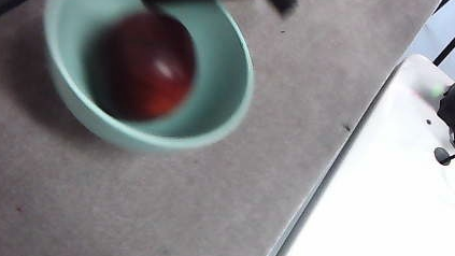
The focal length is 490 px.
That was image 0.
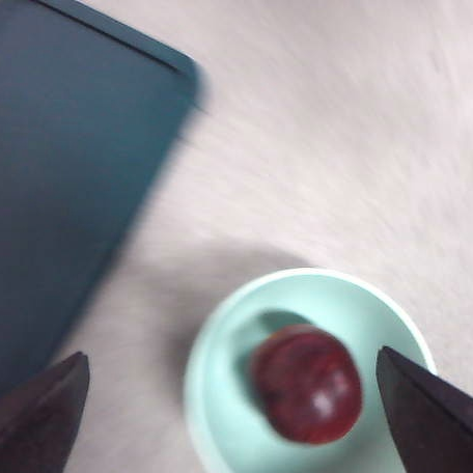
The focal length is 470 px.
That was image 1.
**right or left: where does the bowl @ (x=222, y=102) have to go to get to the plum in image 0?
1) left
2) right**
1) left

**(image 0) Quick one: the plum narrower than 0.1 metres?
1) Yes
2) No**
1) Yes

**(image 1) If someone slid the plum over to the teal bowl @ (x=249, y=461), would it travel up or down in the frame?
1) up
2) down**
2) down

